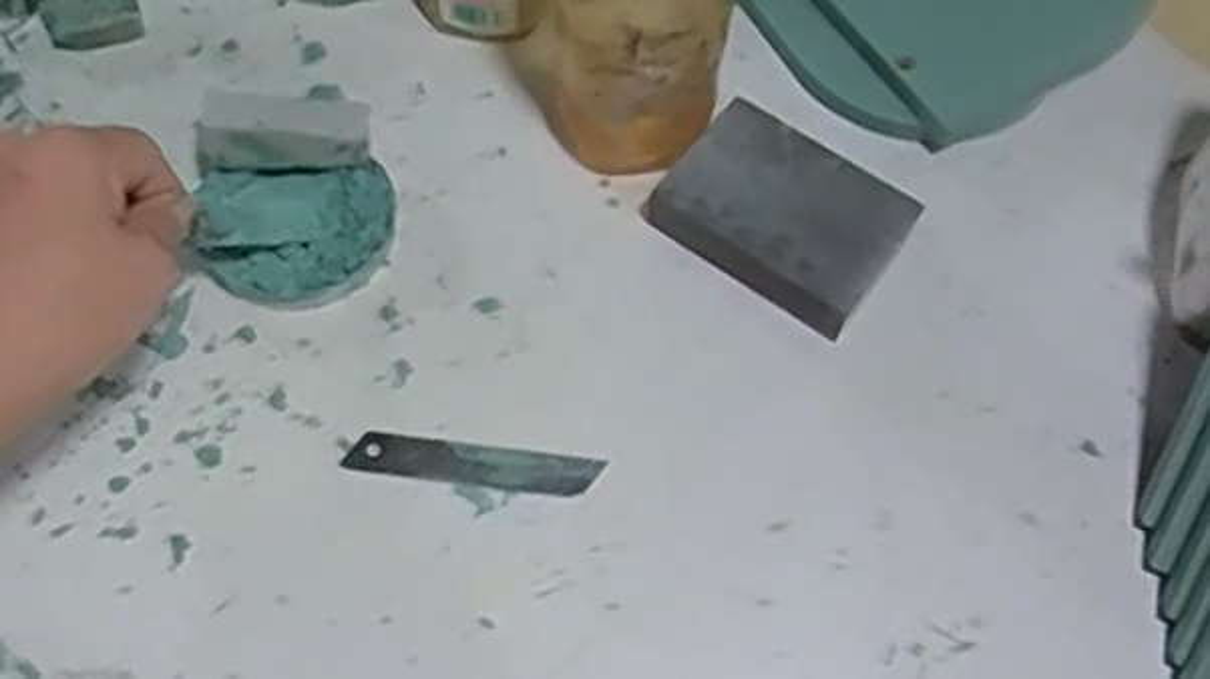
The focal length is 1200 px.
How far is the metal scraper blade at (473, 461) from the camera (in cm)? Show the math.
Edges: (349, 451), (595, 479)
True size ~ 9.8 cm
Apparent size = sqrt((595 - 349)**2 + (479 - 451)**2) = 248 px
Depth = focal length * true size / apparent size = 1200 * 9.8 / 248 = 47.4 cm
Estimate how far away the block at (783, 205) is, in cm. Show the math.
Edges: (686, 153), (880, 276)
True size ~ 10.1 cm
Apparent size = sqrt((880 - 686)**2 + (276 - 153)**2) = 230 px
Depth = focal length * true size / apparent size = 1200 * 10.1 / 230 = 52.7 cm
